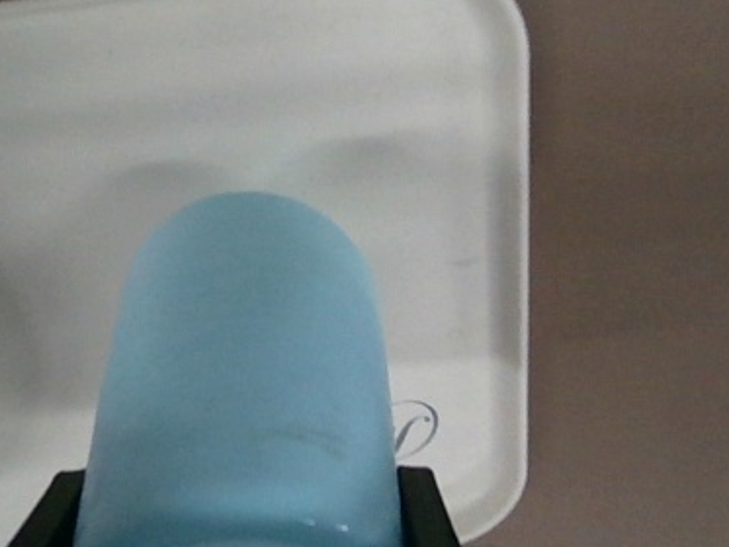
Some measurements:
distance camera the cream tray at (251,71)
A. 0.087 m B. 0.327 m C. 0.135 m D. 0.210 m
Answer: D
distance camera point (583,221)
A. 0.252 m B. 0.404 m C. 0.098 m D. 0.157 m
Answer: A
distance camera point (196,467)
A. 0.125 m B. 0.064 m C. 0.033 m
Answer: A
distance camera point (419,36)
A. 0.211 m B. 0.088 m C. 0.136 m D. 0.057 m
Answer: A
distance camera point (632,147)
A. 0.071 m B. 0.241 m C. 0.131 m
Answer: B
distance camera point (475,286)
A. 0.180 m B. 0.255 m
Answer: B
